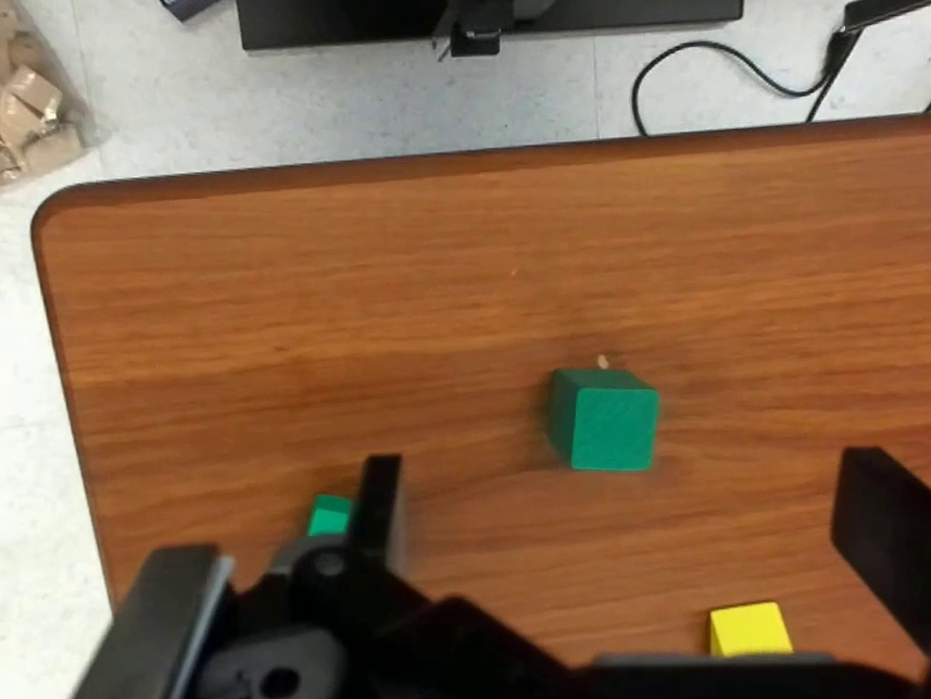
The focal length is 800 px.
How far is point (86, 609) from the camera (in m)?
1.037
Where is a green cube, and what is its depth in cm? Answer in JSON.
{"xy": [615, 428], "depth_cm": 27.4}
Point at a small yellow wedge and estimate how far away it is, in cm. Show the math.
Position in the image: (750, 631)
Endpoints: (709, 631), (786, 627)
Span in pixels = sqrt((786 - 709)^2 + (631 - 627)^2) = 77 px
Real span: about 3.2 cm
Distance from the camera = focal length * real span / span in pixels = 800 * 3.2 / 77 = 33.2 cm
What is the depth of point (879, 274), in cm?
30.8
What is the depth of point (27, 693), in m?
1.052
